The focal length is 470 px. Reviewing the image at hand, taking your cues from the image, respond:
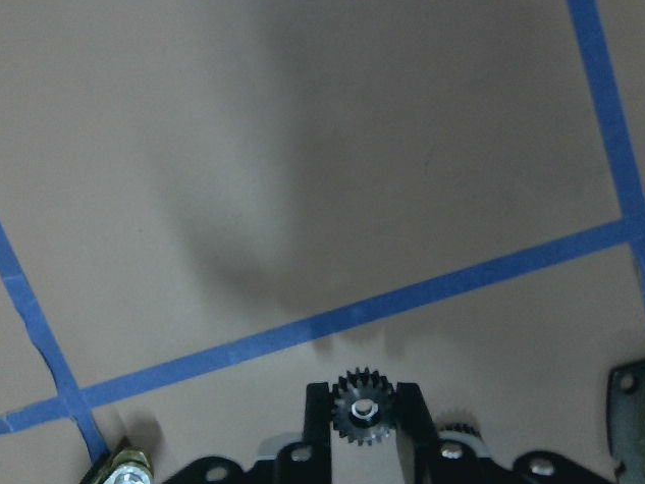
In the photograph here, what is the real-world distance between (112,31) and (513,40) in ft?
0.48

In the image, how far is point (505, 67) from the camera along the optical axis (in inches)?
6.86

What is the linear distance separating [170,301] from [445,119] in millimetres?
129

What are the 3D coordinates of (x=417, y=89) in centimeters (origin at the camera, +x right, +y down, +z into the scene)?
(3.5, -5.7, 17.6)

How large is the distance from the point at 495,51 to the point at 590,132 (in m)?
0.05

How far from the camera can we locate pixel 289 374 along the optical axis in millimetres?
196

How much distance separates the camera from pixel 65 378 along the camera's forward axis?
196mm

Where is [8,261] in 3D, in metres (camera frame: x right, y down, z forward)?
(-0.124, 0.008, 0.187)

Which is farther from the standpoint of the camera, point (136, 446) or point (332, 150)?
point (136, 446)

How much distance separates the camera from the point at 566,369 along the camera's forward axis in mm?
196

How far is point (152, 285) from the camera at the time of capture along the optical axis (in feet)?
0.62

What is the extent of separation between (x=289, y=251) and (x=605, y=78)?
0.14 metres

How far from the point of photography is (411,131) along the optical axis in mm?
178

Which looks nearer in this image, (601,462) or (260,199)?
(260,199)

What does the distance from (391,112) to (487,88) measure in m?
0.04

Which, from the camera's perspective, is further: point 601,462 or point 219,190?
point 601,462

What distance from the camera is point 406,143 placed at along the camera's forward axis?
7.05 inches

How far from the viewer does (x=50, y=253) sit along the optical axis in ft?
0.61

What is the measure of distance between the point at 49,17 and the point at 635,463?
290mm

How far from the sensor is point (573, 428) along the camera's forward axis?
201mm

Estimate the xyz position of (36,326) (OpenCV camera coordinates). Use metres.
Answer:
(-0.116, 0.034, 0.192)
